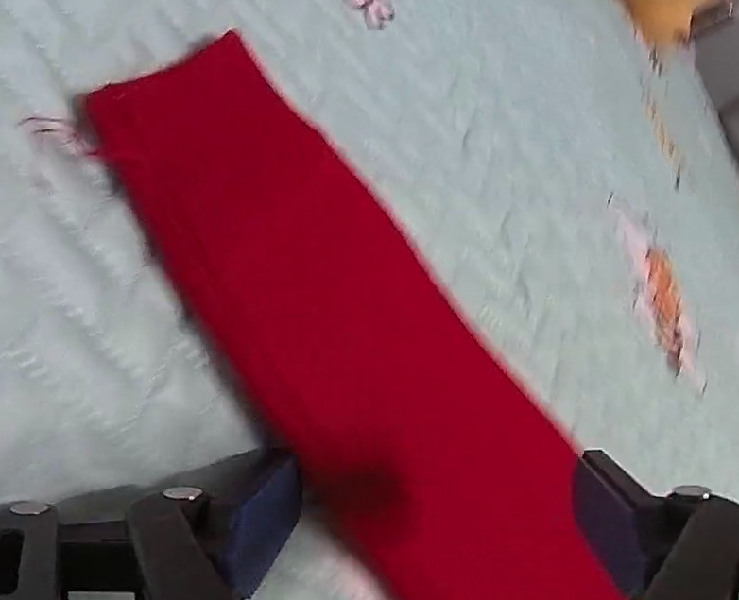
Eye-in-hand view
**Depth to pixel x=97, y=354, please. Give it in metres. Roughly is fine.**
0.13 metres

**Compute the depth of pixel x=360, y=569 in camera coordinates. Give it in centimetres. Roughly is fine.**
16 centimetres

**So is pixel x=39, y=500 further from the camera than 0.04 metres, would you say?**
Yes

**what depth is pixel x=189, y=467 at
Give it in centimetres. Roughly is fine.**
13 centimetres

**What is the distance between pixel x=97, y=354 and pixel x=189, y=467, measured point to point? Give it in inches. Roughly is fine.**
1 inch

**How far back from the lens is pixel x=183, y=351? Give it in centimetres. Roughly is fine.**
14 centimetres

